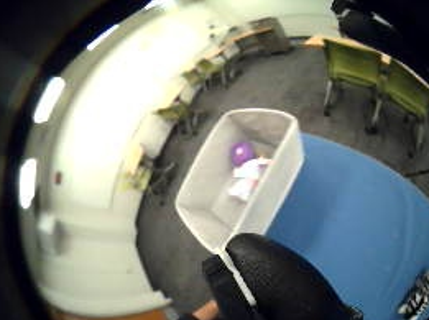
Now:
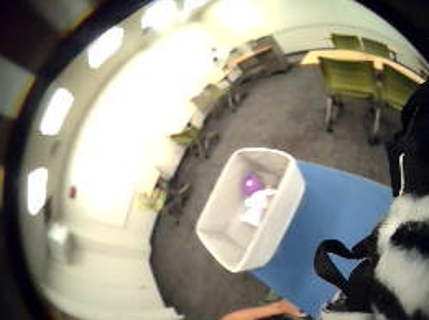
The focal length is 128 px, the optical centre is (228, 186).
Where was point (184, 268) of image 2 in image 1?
[170, 249]
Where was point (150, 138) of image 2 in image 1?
[136, 114]
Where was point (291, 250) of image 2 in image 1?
[286, 230]
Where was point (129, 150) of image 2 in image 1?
[113, 126]
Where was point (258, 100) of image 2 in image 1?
[253, 79]
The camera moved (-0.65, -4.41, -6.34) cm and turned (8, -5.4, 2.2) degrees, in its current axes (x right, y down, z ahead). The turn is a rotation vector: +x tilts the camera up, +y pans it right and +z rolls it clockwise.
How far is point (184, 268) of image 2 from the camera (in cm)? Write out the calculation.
Match in image 1: (170, 249)
Lens distortion: too large to triangulate
Estimated depth ≈ 163.0 cm
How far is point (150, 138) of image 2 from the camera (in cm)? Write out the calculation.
Match in image 1: (136, 114)
Lens distortion: too large to triangulate
Estimated depth ≈ 212.0 cm
